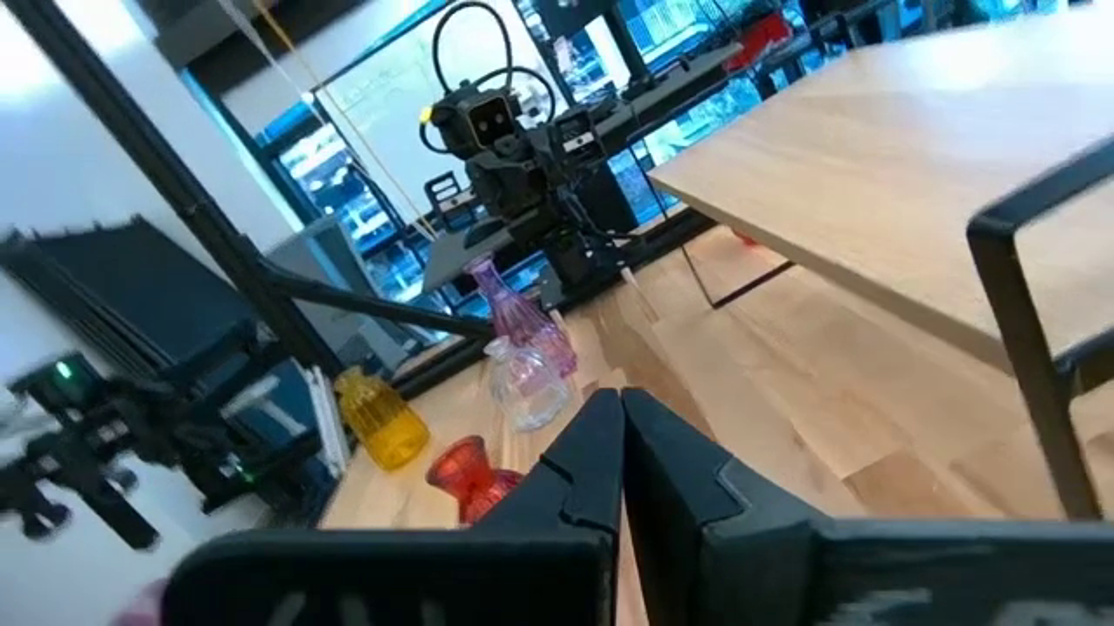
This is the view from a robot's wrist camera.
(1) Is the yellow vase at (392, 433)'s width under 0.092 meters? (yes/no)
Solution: yes
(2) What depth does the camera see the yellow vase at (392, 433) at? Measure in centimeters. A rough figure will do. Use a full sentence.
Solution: The yellow vase at (392, 433) lies at roughly 61 centimeters from the camera.
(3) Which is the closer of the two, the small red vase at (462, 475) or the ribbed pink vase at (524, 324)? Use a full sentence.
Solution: Out of the small red vase at (462, 475) and the ribbed pink vase at (524, 324), closest to the camera is the small red vase.
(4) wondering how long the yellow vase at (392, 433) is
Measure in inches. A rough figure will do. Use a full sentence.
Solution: Based on the photo, the length of the yellow vase at (392, 433) is estimated at 4 inches.
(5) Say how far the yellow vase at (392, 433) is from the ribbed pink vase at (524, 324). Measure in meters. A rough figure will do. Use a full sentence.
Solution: From the yellow vase at (392, 433) to the ribbed pink vase at (524, 324) it is 0.20 meters.
